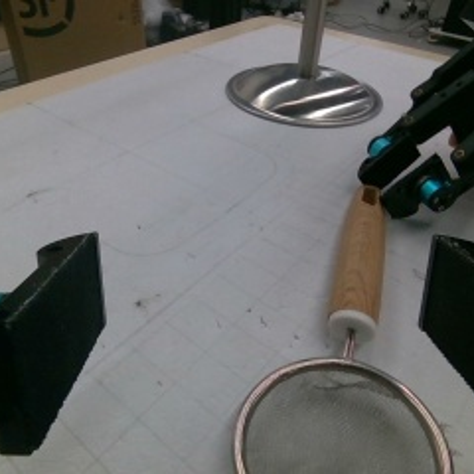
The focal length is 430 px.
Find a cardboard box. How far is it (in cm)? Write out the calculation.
Position in the image: (66, 34)
Edge pixels: (8, 40), (145, 40)
Span in pixels = 145 - 8 = 137 px
True span ≈ 53.3 cm
Depth = focal length * true span / span in pixels = 430 * 53.3 / 137 = 167.3 cm
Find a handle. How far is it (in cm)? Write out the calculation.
Position in the image: (358, 267)
Edge pixels: (338, 260), (383, 266)
Span in pixels = sqrt((383 - 338)^2 + (266 - 260)^2) = 45 px
True span ≈ 2.2 cm
Depth = focal length * true span / span in pixels = 430 * 2.2 / 45 = 21.0 cm
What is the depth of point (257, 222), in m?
0.259
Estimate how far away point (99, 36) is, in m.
1.723
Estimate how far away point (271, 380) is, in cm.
17.2
